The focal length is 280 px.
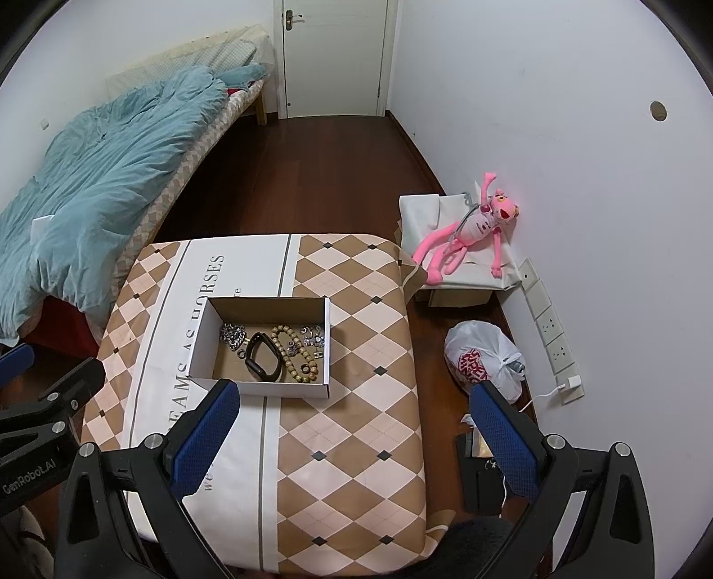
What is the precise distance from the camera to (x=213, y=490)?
25.8cm

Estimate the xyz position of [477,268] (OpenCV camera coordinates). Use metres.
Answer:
(0.398, -0.073, 0.849)

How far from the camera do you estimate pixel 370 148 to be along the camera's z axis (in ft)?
5.633

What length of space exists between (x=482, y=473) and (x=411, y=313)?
0.588 metres

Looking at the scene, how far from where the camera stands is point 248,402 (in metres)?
0.339

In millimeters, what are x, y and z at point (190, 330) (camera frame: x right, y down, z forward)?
(-275, 64, 396)

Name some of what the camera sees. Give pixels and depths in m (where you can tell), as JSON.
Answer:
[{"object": "white plastic bag", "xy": [484, 361], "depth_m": 0.671}, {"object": "wooden bead bracelet", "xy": [295, 354]}, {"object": "silver chain", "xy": [233, 335]}, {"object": "checked tablecloth", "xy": [356, 402], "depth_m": 0.353}, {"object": "black wristband", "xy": [262, 357], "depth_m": 0.380}, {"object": "pink plush toy", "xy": [468, 231], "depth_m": 0.850}]

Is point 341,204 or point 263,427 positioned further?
point 341,204

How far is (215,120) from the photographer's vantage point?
38.61 inches

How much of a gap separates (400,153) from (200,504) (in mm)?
1967

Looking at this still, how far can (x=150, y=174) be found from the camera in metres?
0.561

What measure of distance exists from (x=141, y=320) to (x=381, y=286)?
44.9 cm

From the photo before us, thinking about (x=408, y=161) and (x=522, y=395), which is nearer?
(x=522, y=395)

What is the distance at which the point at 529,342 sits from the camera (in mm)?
737

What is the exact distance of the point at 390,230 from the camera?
1.228 metres

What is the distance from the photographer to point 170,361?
36.0 centimetres

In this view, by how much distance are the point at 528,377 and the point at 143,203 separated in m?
1.231

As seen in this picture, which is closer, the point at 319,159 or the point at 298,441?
the point at 298,441
